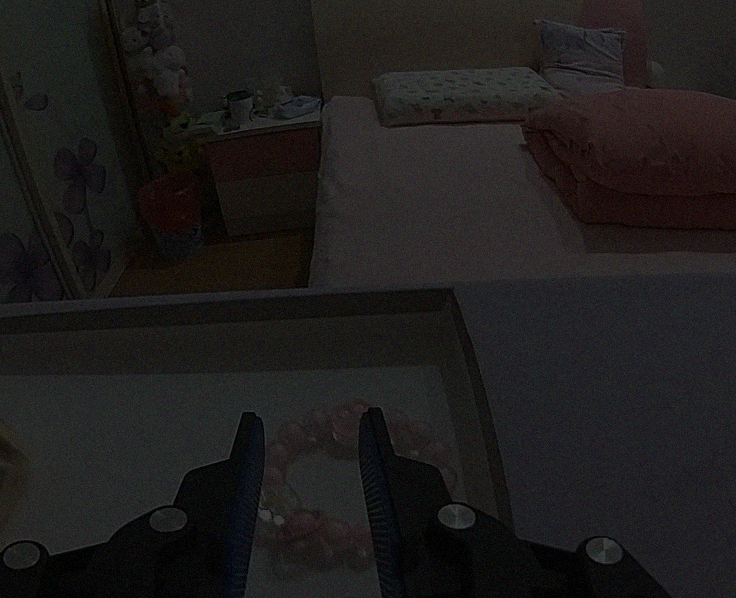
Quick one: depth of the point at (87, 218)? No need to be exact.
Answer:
1.6 meters
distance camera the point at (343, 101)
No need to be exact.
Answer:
1.9 meters
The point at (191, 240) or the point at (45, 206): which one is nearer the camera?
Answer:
the point at (45, 206)
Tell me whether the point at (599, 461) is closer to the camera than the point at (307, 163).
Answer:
yes
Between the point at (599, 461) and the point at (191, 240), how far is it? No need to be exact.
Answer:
1.9 meters
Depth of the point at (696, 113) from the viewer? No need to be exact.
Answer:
0.9 meters
